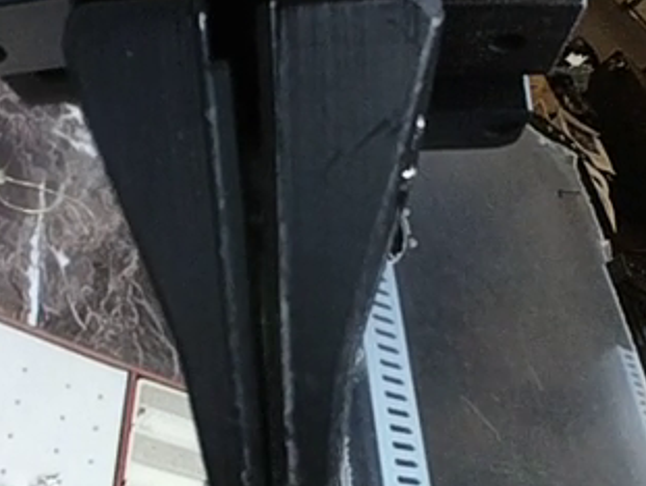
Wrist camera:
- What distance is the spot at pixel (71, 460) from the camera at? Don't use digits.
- twenty-five centimetres
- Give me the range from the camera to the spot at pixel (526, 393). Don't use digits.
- fifty-two centimetres
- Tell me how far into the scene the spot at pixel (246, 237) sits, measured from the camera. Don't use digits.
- nine centimetres
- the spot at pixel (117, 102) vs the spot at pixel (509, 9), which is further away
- the spot at pixel (509, 9)
